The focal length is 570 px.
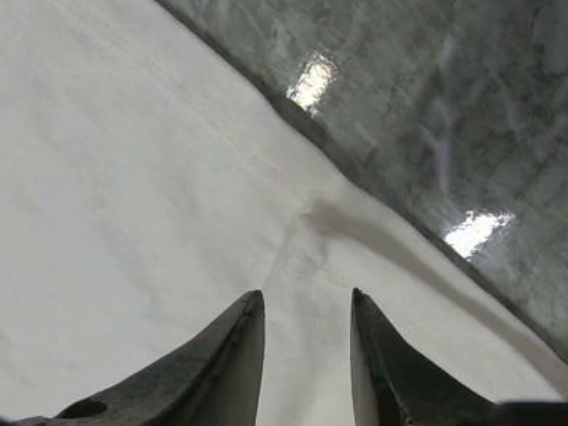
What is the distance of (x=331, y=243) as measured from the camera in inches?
7.11

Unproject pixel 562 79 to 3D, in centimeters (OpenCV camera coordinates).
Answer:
(6.9, -3.3, 13.6)

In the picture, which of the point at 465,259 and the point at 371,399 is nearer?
the point at 371,399

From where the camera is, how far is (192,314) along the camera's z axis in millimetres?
215

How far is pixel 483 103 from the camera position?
14.6cm

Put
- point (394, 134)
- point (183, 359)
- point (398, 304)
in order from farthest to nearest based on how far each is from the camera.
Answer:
point (398, 304)
point (394, 134)
point (183, 359)

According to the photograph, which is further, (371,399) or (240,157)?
(240,157)

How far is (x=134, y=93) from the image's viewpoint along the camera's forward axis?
0.592ft

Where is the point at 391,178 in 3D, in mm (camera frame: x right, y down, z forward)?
(31, -10, 164)

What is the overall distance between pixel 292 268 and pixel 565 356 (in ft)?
0.299

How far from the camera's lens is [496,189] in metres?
0.155

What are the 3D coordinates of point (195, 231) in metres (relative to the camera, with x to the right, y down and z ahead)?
(-0.030, 0.007, 0.197)

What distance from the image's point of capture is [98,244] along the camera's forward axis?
0.707 feet

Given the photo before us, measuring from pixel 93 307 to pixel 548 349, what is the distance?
170mm

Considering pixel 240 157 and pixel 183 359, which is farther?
pixel 240 157

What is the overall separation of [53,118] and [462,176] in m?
0.134

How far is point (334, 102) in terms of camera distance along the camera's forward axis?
160 mm

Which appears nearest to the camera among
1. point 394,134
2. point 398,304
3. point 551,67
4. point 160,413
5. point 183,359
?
point 160,413

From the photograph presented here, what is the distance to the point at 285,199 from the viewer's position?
7.04 inches

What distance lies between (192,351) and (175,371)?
10 mm

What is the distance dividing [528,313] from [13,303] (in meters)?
0.205

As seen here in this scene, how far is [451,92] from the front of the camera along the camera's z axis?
0.483 ft

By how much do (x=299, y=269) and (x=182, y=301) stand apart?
5.2cm
